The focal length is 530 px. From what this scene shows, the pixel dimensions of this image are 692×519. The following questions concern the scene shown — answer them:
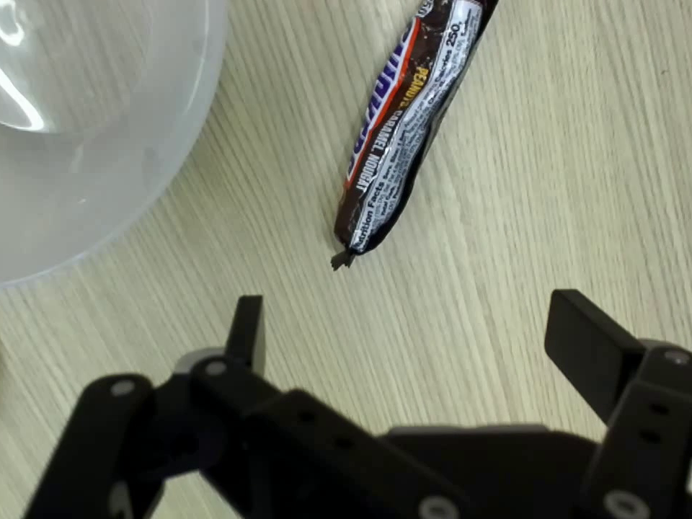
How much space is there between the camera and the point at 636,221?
0.28m

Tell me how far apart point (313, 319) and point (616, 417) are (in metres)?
0.20

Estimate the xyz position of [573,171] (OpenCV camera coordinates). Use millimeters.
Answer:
(112, -43, 269)

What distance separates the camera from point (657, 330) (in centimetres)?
30.0

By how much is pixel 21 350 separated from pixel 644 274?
33.5cm

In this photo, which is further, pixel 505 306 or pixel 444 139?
pixel 505 306

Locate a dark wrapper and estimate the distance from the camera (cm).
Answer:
(397,138), 23.0 cm

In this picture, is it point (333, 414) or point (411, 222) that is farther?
point (411, 222)

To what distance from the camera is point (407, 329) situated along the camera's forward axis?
28.8cm

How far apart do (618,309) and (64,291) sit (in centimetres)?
29.5

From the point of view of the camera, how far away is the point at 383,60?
0.24m

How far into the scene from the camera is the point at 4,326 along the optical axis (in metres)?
0.27

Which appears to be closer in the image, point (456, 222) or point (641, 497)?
point (641, 497)

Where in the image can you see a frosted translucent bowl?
(78, 237)

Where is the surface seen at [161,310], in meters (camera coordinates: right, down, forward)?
(-0.099, 0.027, 0.274)

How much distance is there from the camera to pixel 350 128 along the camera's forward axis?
0.832 feet

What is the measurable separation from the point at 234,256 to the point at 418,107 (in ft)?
0.38

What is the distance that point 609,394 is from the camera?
0.13 m

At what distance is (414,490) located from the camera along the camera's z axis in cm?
7.3
